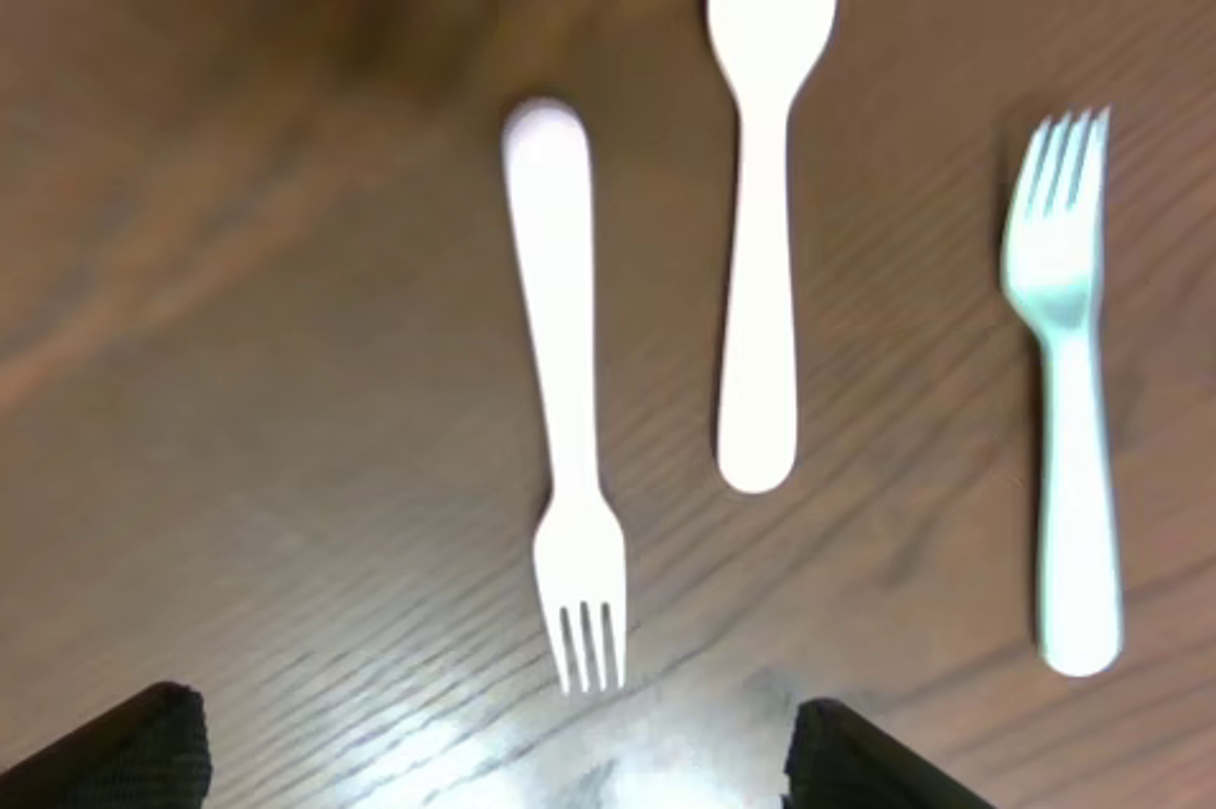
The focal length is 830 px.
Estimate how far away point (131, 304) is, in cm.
22.6
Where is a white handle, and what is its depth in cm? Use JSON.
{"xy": [545, 143], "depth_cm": 21.9}
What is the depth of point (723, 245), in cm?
22.9
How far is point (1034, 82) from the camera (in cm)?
22.4
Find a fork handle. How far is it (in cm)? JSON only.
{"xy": [1077, 576], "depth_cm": 24.3}
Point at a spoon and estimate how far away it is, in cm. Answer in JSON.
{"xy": [756, 418], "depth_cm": 23.3}
